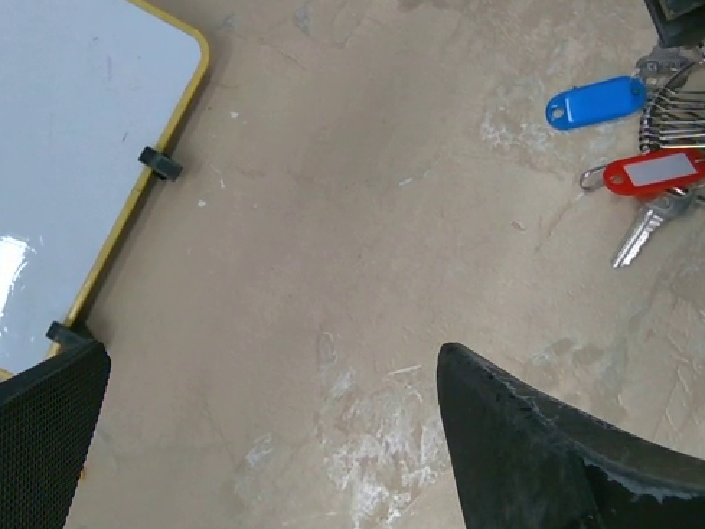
Which side of centre would the blue-tagged key at (607, 100) appear on in a copy of this photo wrongly mirrored left-to-right once, left or right?
left

Would a sideways shift to the camera's right take the gripper away from or toward the silver key at (668, 206)?
toward

With x increasing rightward, is the step dx from the image centre to the blue-tagged key at (607, 100) positive?
yes

